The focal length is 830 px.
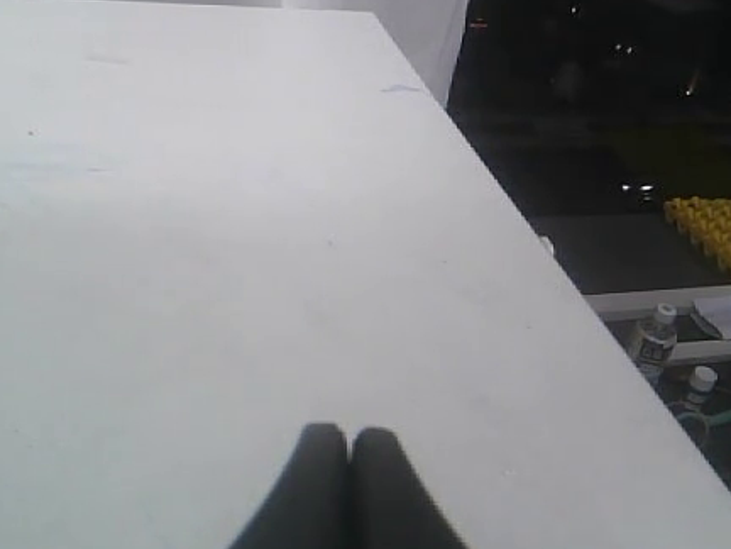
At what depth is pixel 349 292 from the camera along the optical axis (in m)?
0.420

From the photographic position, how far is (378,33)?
2.386 feet

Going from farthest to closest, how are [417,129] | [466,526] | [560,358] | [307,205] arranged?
[417,129]
[307,205]
[560,358]
[466,526]

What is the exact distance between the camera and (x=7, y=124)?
50.8 cm

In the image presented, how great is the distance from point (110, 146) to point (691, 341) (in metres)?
1.529

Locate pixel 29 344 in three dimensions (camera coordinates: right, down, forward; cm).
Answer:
(-14.5, 3.0, 35.9)

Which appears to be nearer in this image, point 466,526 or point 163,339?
point 466,526

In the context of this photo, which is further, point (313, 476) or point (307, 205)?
point (307, 205)

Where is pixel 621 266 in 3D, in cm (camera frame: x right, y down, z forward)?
(62.2, -1.9, 204.2)

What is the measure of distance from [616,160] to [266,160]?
2175mm

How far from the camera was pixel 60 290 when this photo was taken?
1.281 ft

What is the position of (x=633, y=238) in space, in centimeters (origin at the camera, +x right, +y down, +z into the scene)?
(68.8, -9.4, 216.3)

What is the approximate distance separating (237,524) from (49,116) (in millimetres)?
330

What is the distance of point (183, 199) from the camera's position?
0.469 m

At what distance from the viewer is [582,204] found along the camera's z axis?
2.274 metres

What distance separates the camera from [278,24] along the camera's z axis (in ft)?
2.330

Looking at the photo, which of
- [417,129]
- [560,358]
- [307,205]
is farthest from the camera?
[417,129]

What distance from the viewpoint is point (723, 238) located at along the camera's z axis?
2.137 metres

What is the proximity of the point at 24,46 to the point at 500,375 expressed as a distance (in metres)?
0.432

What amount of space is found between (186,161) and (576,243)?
172.9cm

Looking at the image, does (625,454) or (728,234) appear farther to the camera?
(728,234)

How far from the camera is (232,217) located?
461 millimetres

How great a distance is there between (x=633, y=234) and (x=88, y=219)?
1932 mm
